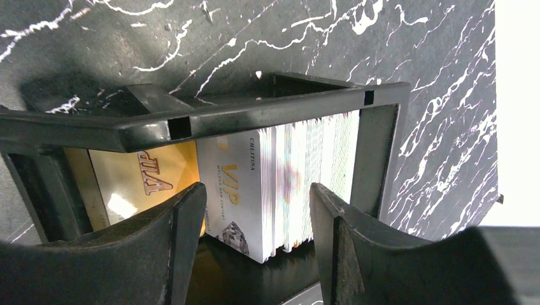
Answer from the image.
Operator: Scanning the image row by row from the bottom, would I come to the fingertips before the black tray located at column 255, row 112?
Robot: yes
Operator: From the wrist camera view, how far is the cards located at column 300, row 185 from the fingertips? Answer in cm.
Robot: 2.5
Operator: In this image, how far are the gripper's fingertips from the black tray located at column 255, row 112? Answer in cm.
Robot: 5.8
